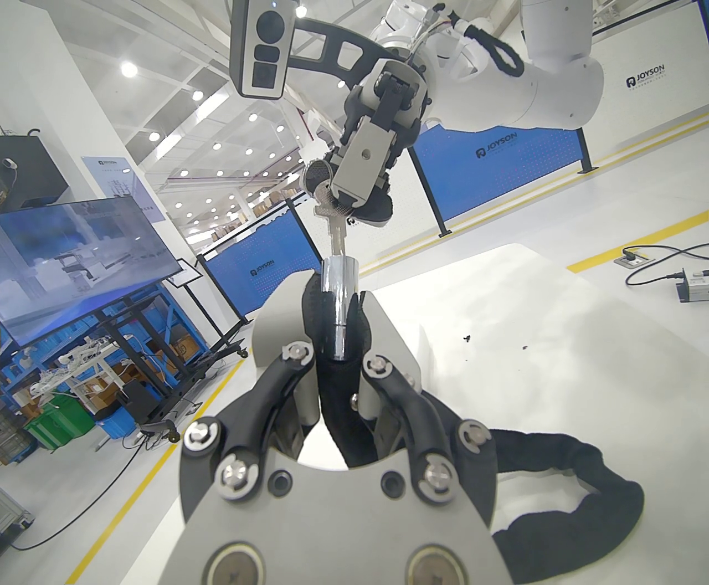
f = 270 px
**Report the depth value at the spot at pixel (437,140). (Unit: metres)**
About 2.55 m

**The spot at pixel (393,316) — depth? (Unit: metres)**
About 0.54 m

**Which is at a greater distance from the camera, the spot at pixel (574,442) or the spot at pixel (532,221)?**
The spot at pixel (532,221)

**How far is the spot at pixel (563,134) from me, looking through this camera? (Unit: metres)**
About 2.32 m

